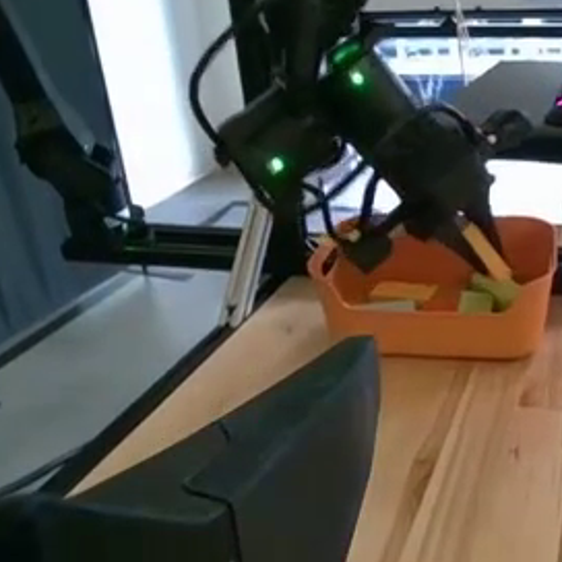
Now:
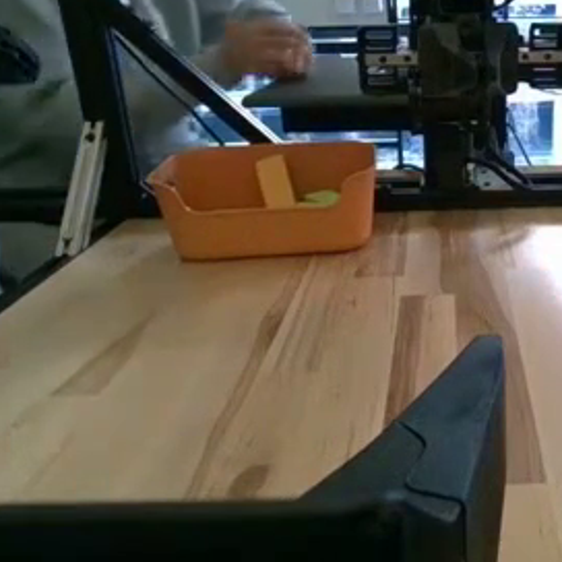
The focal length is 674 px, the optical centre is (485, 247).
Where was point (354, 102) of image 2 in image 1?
[531, 135]
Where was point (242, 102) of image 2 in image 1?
hidden
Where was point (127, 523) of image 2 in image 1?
on the gripper
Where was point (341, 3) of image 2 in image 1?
out of view
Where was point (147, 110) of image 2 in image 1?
hidden
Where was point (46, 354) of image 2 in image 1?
hidden
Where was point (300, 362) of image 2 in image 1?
[448, 553]
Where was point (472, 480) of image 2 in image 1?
on the gripper
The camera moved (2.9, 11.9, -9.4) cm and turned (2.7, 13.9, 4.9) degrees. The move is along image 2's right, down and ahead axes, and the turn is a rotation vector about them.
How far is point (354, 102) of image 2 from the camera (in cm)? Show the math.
In image 1: (531, 135)
Lens distortion: small
With the camera's turn undone = (531, 135) rotated by (-2.7, -13.9, -4.9) degrees = (358, 170)
Parallax in y = 170 - 102 = 68 px
Pixels from centre = 170 - 247 = -77 px
Depth = (focal length · move down - pixels from centre · move ahead) / parallax = (674 · 11.9 - (-77) · (-9.4)) / 68 = (8020.6 - 723.8) / 68 = 7296.8 / 68 = 107.3 cm
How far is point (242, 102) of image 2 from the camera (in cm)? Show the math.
In image 1: hidden, so can't triangulate
Estimated depth ≈ 108.5 cm
